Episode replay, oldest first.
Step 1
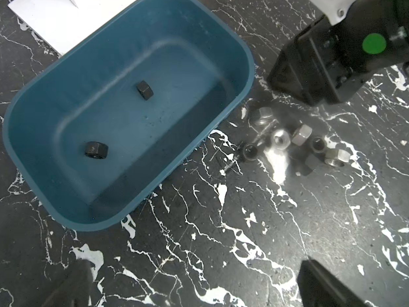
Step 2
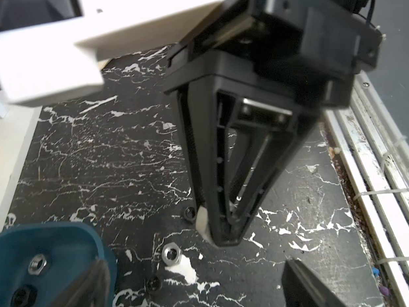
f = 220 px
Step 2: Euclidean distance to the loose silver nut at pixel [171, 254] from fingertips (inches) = 8.2
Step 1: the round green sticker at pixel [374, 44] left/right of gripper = right
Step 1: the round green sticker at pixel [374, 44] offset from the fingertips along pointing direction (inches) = 5.2
